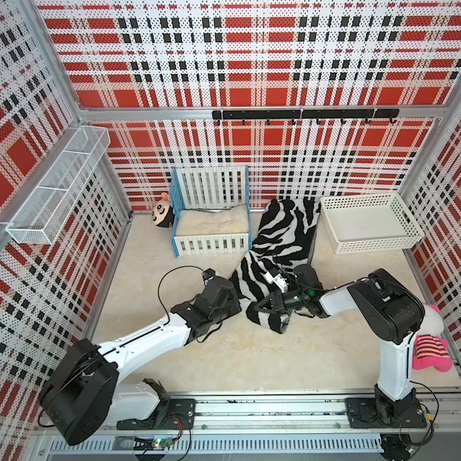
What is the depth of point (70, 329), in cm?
88.8
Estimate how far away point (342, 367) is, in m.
0.837
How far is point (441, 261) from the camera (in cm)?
98.1
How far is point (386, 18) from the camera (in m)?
0.739
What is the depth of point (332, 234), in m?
1.050
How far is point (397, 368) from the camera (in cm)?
58.8
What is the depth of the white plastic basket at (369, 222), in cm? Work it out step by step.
Edges: (324, 225), (414, 219)
Physical span ~ 36.6 cm
Span in pixels = sqrt((414 - 324)**2 + (225 - 219)**2) = 90 px
Focal length ~ 280 px
Distance from the camera = focal length * physical span / span in pixels = 280 * 36.6 / 90 = 113.9 cm
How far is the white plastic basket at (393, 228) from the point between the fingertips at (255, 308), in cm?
70.1
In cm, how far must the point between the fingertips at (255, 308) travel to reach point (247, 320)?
4.7
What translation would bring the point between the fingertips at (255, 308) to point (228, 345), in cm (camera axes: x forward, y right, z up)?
-3.1, -8.3, -10.8
